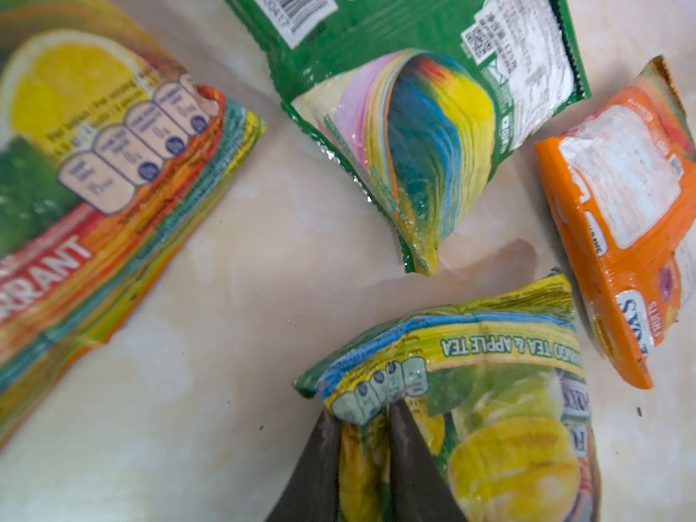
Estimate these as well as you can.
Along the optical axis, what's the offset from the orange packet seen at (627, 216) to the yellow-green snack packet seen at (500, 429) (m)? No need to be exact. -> approx. -0.05 m
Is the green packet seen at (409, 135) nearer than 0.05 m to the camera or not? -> no
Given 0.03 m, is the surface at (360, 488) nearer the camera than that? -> no
